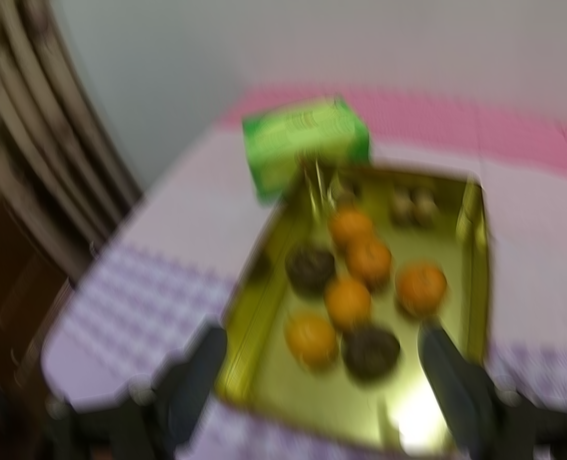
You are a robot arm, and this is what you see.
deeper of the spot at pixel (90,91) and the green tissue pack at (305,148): spot at pixel (90,91)
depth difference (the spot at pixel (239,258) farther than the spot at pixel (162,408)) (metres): 0.248
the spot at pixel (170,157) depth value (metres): 0.914
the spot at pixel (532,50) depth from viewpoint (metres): 0.307
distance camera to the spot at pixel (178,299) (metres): 0.300
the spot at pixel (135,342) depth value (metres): 0.278
